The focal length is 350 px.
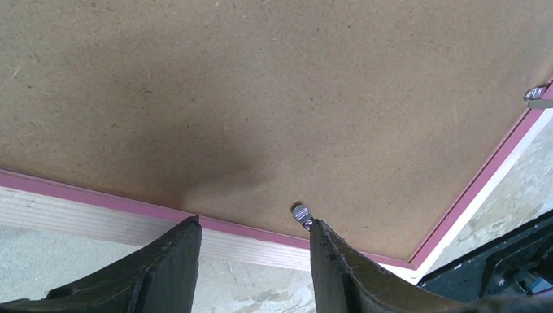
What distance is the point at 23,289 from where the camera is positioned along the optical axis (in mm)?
150

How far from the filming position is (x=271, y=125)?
0.497ft

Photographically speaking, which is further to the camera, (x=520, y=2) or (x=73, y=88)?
(x=520, y=2)

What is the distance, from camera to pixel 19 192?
11.5cm

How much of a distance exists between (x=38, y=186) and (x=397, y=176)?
17.8 centimetres

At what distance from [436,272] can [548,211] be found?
0.16m

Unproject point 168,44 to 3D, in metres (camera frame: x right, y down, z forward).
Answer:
(-0.036, -0.038, 0.119)

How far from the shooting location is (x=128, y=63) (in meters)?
0.12

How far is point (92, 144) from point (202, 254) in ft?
0.23

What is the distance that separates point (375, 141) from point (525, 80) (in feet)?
0.37

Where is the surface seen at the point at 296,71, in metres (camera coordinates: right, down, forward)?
(0.008, -0.035, 0.144)

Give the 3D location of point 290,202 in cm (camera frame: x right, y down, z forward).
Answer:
(0.7, 2.4, 18.0)

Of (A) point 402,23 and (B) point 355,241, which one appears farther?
(B) point 355,241

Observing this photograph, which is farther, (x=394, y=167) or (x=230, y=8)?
(x=394, y=167)

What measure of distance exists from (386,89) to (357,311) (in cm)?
12.8

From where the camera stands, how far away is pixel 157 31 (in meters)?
0.12

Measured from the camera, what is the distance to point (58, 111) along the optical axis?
114mm

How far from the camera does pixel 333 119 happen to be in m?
0.17

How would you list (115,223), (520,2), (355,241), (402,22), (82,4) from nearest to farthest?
(82,4) → (115,223) → (402,22) → (520,2) → (355,241)

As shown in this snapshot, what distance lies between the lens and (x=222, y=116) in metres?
0.14

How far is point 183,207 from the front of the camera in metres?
0.15

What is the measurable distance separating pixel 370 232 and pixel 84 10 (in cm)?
19.3

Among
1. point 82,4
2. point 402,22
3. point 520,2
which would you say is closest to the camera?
point 82,4
